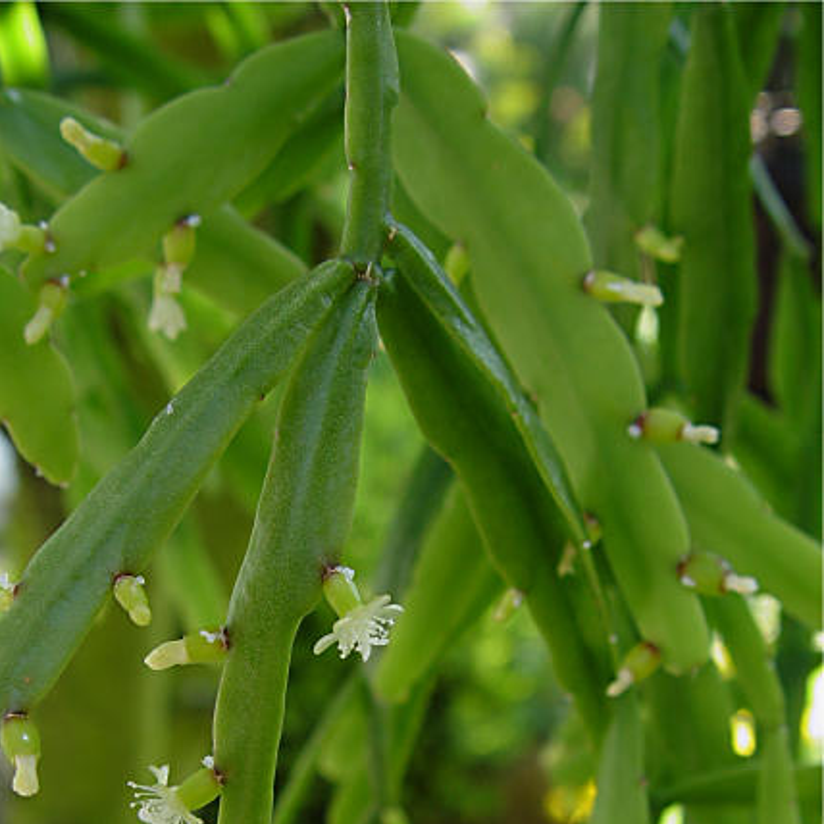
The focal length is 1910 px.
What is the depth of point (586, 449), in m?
0.236
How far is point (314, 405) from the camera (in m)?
0.201
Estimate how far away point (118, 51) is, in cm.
33.8
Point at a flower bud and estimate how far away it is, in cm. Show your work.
Pixel: (670, 428)
Edges: (632, 422), (717, 436)
Apparent size = √((717 - 632)² + (436 - 422)²) = 86 px
Real size ≈ 1.1 cm
Distance = focal length × real size / apparent size = 1910 × 1.1 / 86 = 24.4 cm
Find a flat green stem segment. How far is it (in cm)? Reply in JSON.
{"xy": [266, 640], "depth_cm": 19.5}
